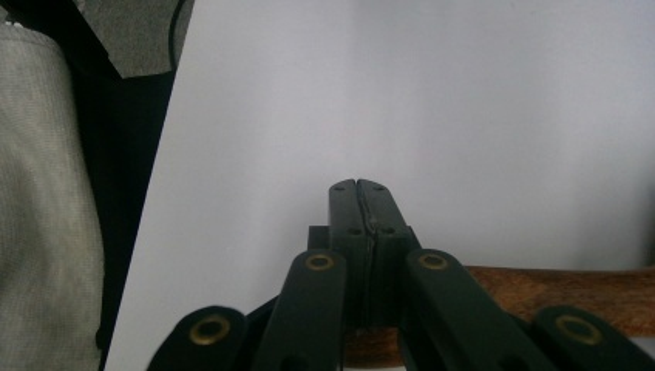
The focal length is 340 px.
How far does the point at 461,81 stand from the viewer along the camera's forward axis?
0.132 meters

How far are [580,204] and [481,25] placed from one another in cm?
8.0

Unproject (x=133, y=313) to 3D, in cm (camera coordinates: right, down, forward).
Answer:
(-6.7, 4.4, 11.5)

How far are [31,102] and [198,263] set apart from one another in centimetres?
14.6

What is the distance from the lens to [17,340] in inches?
5.91

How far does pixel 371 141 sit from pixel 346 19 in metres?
0.055

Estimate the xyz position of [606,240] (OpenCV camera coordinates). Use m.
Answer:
(0.098, 0.019, 0.116)

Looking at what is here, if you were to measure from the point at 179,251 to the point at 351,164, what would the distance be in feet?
0.228

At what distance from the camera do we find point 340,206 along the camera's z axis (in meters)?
0.090

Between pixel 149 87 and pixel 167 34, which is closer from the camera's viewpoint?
pixel 149 87

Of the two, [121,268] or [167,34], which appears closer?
[121,268]

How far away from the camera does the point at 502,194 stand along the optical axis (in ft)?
0.398

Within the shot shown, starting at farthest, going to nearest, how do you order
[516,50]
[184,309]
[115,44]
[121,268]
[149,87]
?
[115,44]
[149,87]
[121,268]
[516,50]
[184,309]

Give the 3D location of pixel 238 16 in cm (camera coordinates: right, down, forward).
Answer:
(-3.7, -7.2, 14.2)

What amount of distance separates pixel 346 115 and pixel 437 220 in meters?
0.052

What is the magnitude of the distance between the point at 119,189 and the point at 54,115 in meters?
0.052

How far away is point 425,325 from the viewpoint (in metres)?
0.062

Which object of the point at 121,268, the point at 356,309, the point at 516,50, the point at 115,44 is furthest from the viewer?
the point at 115,44

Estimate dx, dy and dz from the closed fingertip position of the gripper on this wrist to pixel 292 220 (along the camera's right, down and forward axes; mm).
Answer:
(-21, 4, 9)

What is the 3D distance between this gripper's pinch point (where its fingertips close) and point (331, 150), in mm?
27

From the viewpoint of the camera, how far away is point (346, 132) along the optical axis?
12.8 centimetres

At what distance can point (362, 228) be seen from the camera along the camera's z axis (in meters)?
0.080

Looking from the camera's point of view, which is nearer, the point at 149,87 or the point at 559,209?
the point at 559,209

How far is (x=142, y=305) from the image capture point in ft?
0.379

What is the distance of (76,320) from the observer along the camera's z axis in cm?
16.1

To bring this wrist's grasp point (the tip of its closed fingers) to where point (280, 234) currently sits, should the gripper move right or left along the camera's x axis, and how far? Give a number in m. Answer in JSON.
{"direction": "left", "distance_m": 0.025}

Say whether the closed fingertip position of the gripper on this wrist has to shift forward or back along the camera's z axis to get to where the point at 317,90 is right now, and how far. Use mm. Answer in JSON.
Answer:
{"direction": "forward", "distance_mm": 20}
